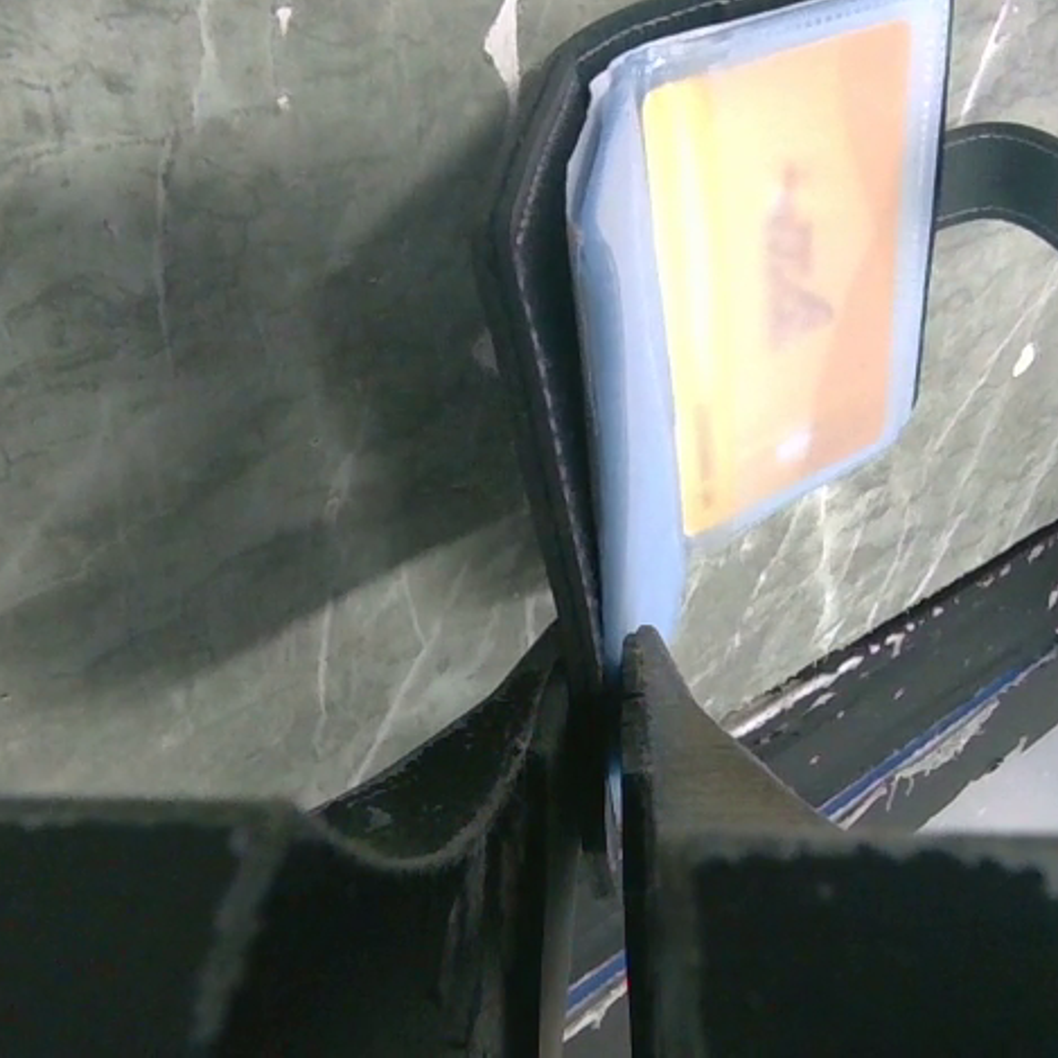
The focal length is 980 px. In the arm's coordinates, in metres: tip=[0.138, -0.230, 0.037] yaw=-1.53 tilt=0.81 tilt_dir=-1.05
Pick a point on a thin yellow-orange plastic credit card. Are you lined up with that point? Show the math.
Thin yellow-orange plastic credit card: at (772, 134)
Spot straight below the gripper: (482, 547)
Offset right in the image ≈ 0.053 m
Offset up in the image ≈ 0.064 m
Image right, in the arm's axes = (cos(yaw), sin(yaw)) = (cos(-1.53), sin(-1.53)) = (0.041, -0.999)
Image up, in the arm's axes = (-sin(yaw), cos(yaw)) = (0.999, 0.041)
Move = offset right * image right + offset up * image up = 0.053 * (0.041, -0.999) + 0.064 * (0.999, 0.041) = (0.066, -0.050) m
Goal = tip + move = (0.138, -0.230) + (0.066, -0.050) = (0.204, -0.280) m
Length of the move = sqrt(0.066^2 + (-0.050)^2) = 0.083 m
Lined up (within 0.02 m)? 0.083 >= 0.02, so no
